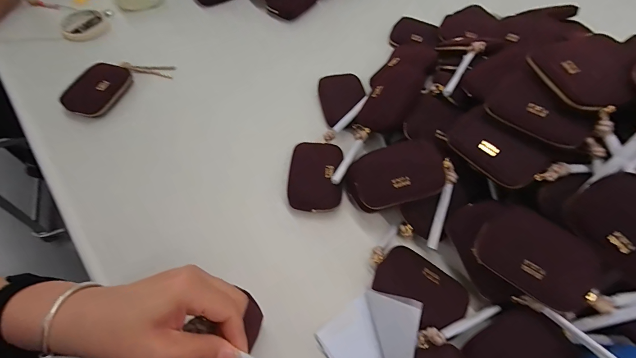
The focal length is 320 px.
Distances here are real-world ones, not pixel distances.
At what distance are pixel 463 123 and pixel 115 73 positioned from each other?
0.60 m

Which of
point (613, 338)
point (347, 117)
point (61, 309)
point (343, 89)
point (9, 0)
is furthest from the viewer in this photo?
point (9, 0)

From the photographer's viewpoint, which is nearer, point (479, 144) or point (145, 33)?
point (479, 144)

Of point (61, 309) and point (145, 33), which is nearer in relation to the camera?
point (61, 309)

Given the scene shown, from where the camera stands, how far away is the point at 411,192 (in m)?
0.42

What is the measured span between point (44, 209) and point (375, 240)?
1.26m

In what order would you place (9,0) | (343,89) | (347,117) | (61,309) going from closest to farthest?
(61,309) < (347,117) < (343,89) < (9,0)

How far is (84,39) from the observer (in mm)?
664

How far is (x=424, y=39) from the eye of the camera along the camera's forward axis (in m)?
0.67

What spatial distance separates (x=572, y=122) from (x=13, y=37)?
1020 millimetres

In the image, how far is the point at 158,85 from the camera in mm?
623

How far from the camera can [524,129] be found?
1.272ft

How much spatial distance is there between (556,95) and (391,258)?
0.28 metres

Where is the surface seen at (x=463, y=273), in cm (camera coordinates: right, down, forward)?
(20.1, 13.0, 43.7)

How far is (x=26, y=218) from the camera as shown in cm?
113.6

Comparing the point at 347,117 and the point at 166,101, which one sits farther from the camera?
the point at 166,101

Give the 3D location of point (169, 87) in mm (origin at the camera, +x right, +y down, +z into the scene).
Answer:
(-296, -181, 629)

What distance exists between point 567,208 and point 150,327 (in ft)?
1.40

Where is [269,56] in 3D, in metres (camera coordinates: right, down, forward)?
(-0.121, -0.307, 0.792)

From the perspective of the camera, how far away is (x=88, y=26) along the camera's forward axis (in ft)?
2.28

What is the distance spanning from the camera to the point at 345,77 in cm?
59.5

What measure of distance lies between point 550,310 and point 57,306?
0.47m

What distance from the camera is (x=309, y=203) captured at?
0.46m
